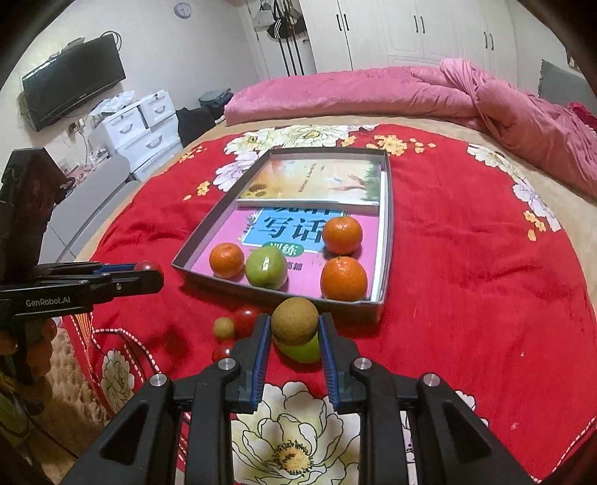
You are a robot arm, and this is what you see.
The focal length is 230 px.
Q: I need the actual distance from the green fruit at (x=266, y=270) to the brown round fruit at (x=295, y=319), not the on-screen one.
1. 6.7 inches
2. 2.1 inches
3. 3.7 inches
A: 3
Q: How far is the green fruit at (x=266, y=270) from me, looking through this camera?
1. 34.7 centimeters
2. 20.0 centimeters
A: 2
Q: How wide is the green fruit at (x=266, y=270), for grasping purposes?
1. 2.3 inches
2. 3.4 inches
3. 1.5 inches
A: 3
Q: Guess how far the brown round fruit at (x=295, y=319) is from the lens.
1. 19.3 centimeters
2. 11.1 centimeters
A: 2
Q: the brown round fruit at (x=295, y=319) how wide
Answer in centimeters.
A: 2.5 centimeters.
